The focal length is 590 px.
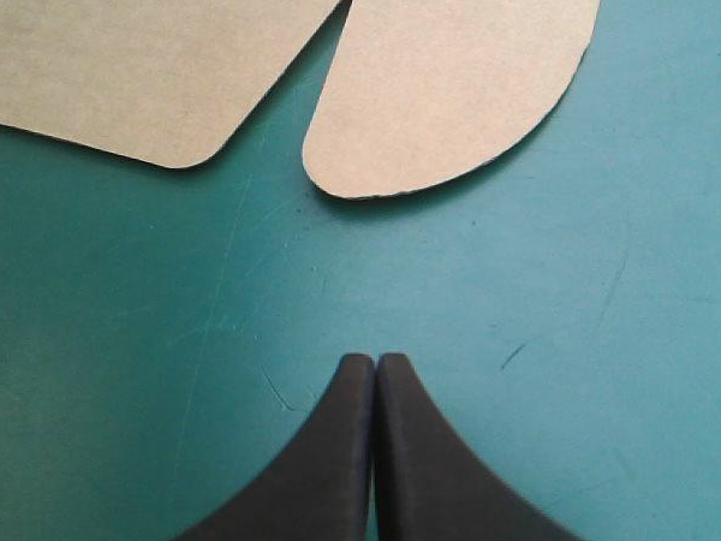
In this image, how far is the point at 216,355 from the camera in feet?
0.70

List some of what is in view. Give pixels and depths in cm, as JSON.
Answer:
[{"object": "main lid panel", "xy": [139, 64], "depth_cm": 24.8}]

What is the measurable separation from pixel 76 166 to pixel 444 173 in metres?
0.15

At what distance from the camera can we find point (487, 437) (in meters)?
0.20

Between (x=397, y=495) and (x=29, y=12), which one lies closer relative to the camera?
(x=397, y=495)

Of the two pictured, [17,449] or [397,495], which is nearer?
[397,495]

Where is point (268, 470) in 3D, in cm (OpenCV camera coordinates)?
(-1.2, 2.6, 7.9)

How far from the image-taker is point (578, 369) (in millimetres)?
199

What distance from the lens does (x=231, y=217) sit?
0.23 meters

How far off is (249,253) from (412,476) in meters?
0.16

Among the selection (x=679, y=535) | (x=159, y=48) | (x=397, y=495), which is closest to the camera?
(x=397, y=495)

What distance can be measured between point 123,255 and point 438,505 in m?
0.19

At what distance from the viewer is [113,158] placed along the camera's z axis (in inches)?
9.39

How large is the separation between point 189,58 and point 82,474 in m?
0.16

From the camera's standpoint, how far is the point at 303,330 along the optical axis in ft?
0.70

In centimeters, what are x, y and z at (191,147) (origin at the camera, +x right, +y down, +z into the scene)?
(-6.7, -4.9, 23.5)

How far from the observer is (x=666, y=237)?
20.9 cm

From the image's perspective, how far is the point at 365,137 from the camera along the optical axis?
22.7 centimetres
